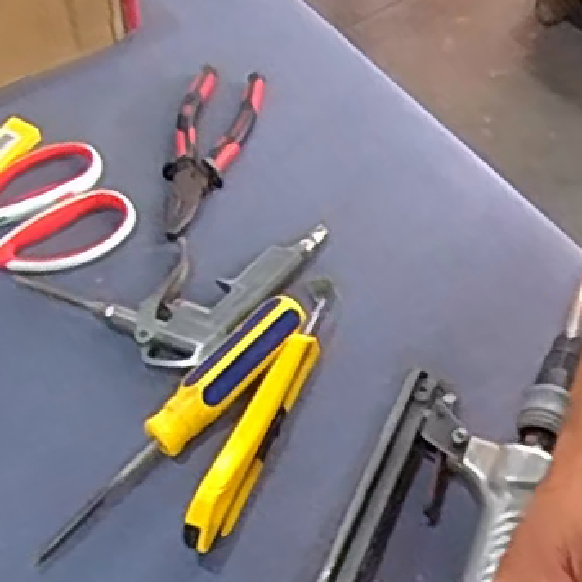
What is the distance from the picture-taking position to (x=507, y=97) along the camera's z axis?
1700 millimetres

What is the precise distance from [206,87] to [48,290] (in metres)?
0.190

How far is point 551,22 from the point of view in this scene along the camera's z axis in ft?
5.842

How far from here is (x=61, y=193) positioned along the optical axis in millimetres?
617

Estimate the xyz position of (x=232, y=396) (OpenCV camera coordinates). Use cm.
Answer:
(-3.2, 5.9, 52.1)

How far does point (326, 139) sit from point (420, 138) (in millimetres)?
68

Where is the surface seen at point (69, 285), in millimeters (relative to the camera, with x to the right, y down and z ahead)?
(-138, -4, 583)

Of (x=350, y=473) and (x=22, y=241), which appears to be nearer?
(x=350, y=473)

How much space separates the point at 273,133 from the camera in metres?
0.651

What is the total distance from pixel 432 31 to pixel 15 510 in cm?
150.3

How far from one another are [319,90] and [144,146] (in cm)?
13.4

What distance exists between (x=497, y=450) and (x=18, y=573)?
10.29 inches

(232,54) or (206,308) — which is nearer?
(206,308)

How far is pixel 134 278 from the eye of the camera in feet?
1.933

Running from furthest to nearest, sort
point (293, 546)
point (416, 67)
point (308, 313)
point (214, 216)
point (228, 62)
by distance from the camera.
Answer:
point (416, 67), point (228, 62), point (214, 216), point (308, 313), point (293, 546)

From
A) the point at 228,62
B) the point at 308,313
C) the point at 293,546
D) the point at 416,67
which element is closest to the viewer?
the point at 293,546

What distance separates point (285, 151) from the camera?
64.4 centimetres

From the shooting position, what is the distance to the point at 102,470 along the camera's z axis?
20.62 inches

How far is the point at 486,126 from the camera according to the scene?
5.491 feet

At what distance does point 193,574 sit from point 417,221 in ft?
0.895

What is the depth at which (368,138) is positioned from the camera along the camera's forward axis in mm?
656

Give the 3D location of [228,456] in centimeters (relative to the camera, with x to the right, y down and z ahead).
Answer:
(-3.2, 8.5, 48.2)

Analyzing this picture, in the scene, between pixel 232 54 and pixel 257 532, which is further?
pixel 232 54
